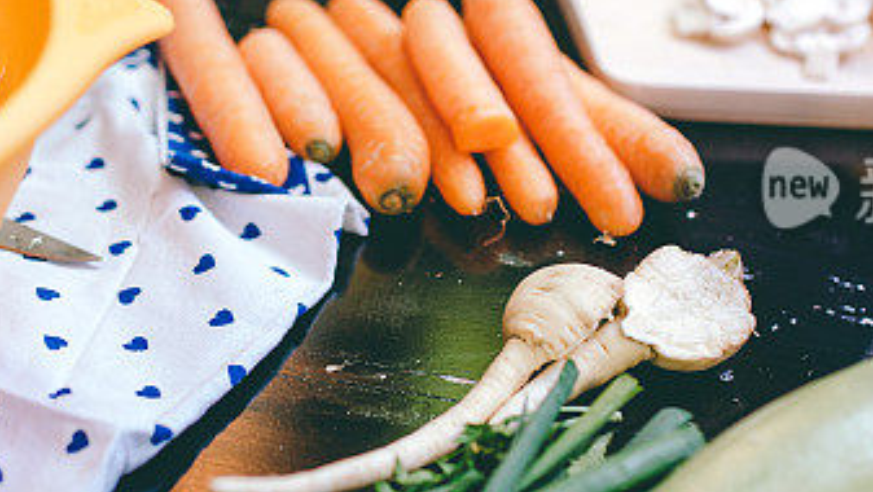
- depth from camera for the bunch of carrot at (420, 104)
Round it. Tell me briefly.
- Close to 79 centimeters.
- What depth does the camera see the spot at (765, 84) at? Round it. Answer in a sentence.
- The camera is 79 centimeters from the spot at (765, 84).
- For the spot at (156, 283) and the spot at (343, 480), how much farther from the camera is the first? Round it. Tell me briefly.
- Something like 9 centimeters.
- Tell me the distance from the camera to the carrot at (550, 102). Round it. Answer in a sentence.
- I'd say 76 centimeters.
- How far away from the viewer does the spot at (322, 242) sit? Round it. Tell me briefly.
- Approximately 69 centimeters.
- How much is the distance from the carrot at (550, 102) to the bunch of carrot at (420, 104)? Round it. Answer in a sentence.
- It's about 6 centimeters.
